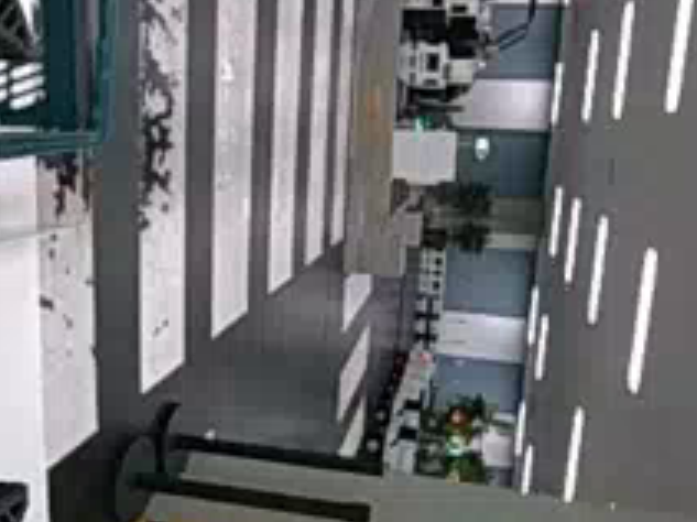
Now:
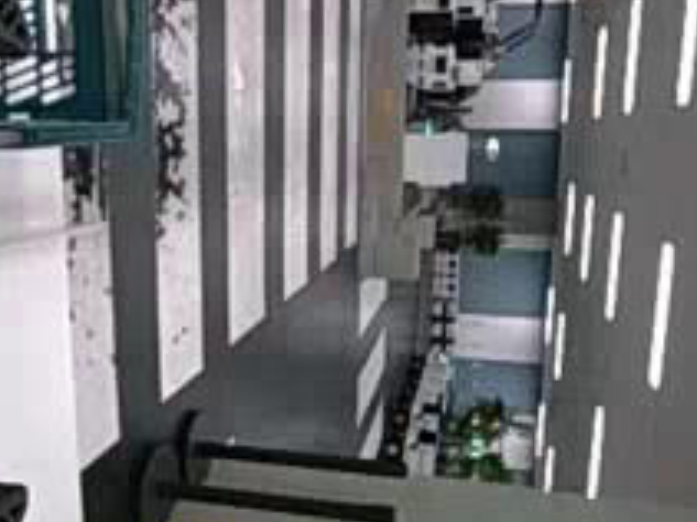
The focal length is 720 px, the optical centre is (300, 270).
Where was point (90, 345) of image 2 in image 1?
[69, 336]
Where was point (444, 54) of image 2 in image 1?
[436, 52]
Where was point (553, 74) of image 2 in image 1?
[544, 74]
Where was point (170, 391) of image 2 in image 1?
[150, 383]
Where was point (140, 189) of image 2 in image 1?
[125, 180]
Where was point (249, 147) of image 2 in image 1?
[237, 139]
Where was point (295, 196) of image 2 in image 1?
[283, 190]
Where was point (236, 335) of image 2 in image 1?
[218, 328]
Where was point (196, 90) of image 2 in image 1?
[185, 81]
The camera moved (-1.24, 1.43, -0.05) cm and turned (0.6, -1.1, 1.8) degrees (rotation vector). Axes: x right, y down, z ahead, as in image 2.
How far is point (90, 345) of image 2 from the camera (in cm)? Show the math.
Match in image 1: (69, 336)
Lens distortion: small
With the camera's turn undone = (69, 336) rotated by (-0.6, 1.1, -1.8) degrees = (86, 350)
Parallax in y = 350 − 345 = 5 px, too small to triangulate
Estimated depth ≈ 217.8 cm
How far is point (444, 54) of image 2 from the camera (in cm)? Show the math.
Match in image 1: (436, 52)
Lens distortion: small
With the camera's turn undone = (436, 52) rotated by (-0.6, 1.1, -1.8) degrees = (443, 55)
Parallax in x = 443 − 444 = -1 px, too small to triangulate
Estimated depth ≈ 872.5 cm
